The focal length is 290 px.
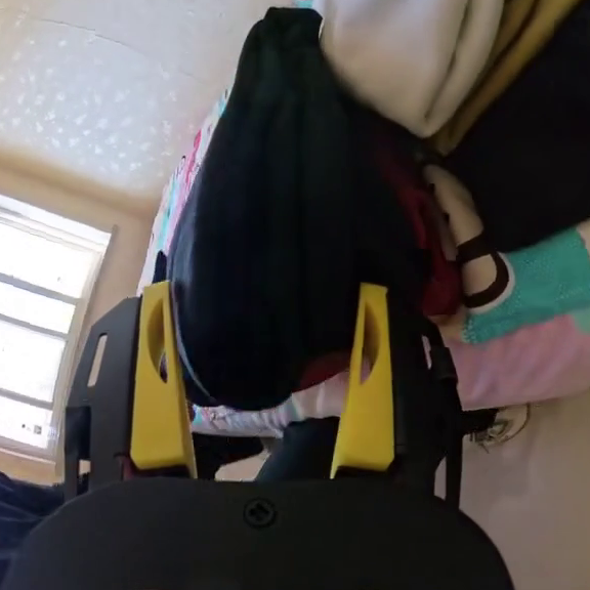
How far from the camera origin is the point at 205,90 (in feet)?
4.49

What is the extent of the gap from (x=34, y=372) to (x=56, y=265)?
0.90 meters

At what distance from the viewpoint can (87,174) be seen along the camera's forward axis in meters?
1.77

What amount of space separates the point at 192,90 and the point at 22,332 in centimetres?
206.2

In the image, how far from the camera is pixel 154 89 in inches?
51.64

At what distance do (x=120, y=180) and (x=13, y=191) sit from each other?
0.98m

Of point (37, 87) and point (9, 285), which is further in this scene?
point (9, 285)

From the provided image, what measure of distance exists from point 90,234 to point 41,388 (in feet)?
4.27

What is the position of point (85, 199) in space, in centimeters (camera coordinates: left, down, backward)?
(175.1, -82.0, -193.6)

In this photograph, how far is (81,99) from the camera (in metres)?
1.25

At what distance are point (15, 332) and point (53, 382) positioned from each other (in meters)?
0.48

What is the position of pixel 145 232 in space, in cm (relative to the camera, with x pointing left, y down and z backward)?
(126.5, -54.4, -220.6)

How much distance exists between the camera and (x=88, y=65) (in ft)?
3.50

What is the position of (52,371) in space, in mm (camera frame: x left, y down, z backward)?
(1751, 569, -1579)

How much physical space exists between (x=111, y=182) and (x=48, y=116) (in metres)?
0.73

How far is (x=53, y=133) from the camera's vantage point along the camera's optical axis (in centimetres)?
139.3

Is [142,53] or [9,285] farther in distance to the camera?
[9,285]

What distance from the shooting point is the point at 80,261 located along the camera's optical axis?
201.4cm

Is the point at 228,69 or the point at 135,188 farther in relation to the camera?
the point at 135,188

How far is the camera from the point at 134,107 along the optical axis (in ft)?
4.54

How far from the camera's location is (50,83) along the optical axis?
1.07 meters
